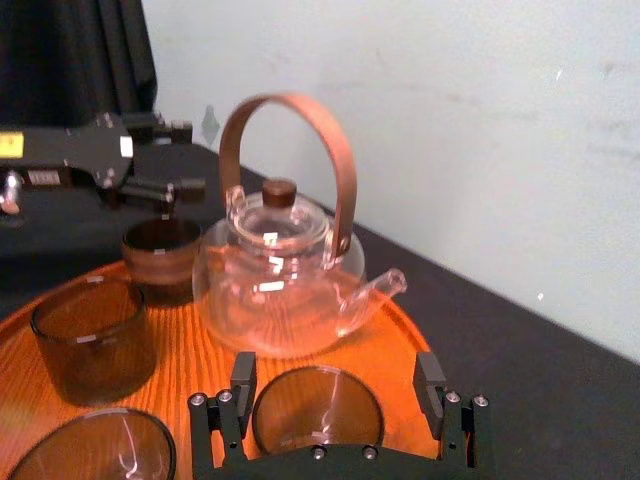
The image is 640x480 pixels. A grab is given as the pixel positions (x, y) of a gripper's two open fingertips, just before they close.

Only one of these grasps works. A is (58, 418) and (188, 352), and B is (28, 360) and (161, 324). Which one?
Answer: B

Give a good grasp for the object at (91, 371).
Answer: [[22, 360], [162, 318]]

